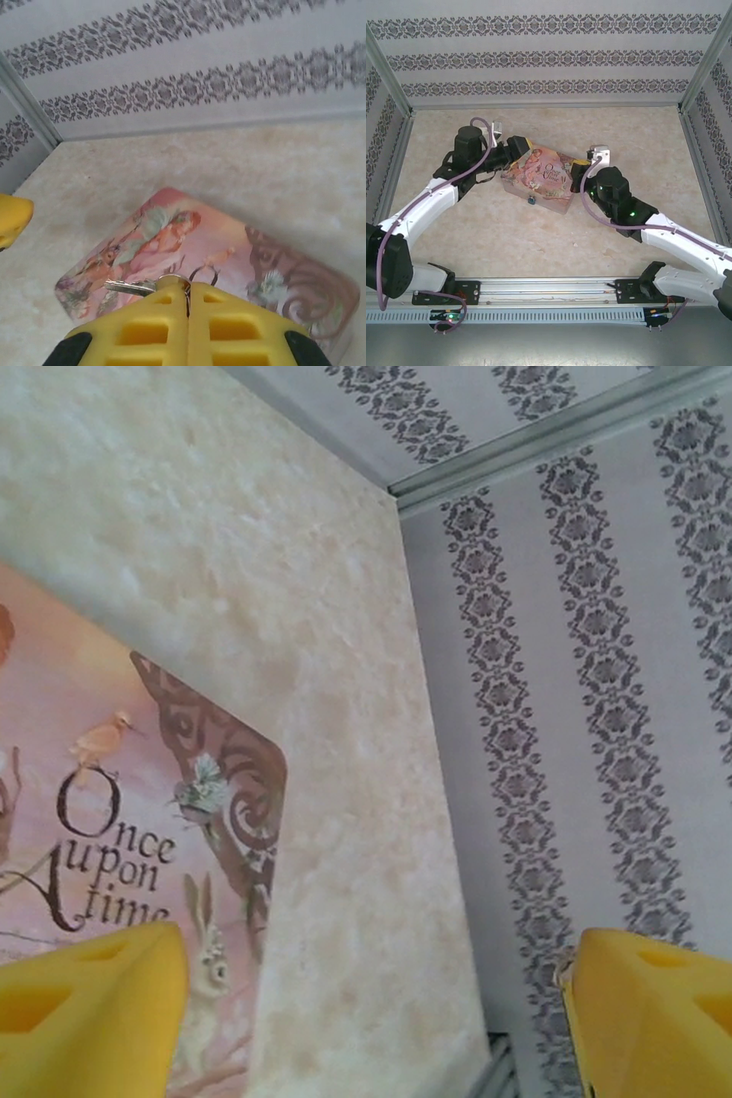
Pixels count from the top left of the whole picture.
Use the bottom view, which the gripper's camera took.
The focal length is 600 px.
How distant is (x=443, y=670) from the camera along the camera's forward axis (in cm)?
81.1

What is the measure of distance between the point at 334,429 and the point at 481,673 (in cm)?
34.2

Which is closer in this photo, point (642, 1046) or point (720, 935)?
point (642, 1046)

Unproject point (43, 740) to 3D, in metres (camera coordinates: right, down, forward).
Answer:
(-0.116, 0.003, 0.217)

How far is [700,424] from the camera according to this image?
0.662m

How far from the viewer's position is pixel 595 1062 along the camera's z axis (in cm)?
8.6

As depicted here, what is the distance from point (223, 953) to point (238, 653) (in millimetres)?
243

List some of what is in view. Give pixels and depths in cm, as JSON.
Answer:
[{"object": "lid", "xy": [52, 795], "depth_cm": 21.6}]

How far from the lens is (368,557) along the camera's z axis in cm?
67.3

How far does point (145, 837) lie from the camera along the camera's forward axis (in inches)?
9.70

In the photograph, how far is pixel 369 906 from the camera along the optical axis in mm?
539

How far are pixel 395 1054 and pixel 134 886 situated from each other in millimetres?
389

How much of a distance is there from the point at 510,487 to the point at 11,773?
0.724m

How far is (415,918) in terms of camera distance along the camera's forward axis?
0.610 meters

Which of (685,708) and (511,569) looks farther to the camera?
(511,569)

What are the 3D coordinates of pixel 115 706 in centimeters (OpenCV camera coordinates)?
(-10.2, -1.0, 24.6)

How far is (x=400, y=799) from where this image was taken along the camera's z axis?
0.630 m

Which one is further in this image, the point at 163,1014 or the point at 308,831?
the point at 308,831
